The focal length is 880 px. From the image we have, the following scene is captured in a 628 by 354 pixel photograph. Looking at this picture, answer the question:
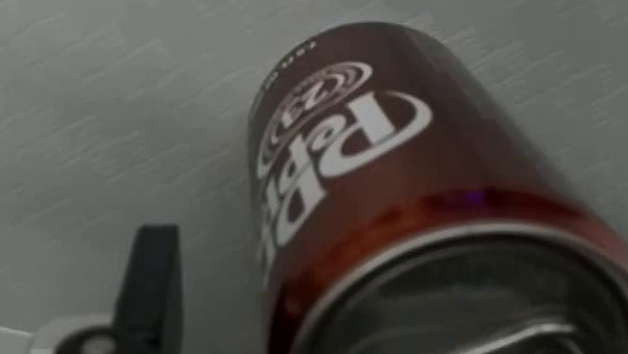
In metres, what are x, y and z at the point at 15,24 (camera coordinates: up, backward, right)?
(0.035, -0.200, -0.070)

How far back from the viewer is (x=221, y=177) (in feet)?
0.724

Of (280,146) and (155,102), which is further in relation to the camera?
(155,102)

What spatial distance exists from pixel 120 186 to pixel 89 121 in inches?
0.73

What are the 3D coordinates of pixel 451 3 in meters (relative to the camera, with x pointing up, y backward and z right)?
(0.041, -0.209, 0.032)

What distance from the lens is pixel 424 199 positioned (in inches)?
4.97

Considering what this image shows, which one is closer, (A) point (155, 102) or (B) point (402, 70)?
(B) point (402, 70)

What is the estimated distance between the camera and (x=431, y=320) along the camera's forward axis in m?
0.129

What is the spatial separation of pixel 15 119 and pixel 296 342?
115 millimetres

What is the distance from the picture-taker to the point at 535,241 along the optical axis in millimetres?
125

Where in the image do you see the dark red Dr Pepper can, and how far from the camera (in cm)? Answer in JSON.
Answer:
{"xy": [419, 196], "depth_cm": 12.7}

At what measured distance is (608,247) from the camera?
126 millimetres

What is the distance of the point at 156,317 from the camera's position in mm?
124

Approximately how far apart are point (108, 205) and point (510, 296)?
0.122 metres

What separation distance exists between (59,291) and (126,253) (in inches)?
0.84

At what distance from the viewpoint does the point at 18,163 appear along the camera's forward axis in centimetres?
21.4

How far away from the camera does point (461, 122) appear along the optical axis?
0.148m

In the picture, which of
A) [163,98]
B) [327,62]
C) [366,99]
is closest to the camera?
[366,99]
